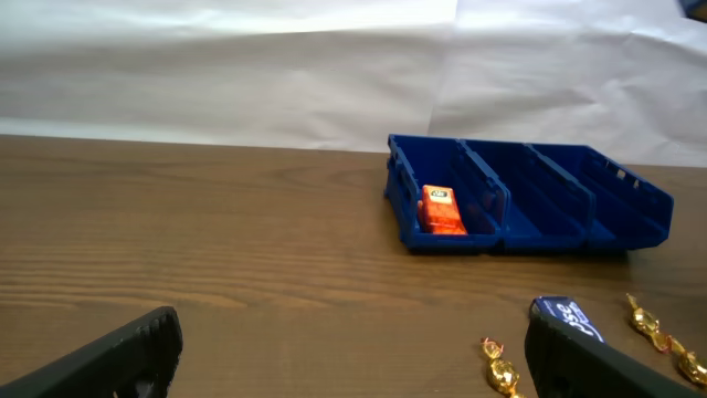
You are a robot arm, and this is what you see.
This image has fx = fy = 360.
left or right from the gripper to the blue three-compartment tray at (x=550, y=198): right
depth at the blue three-compartment tray (cm): 44
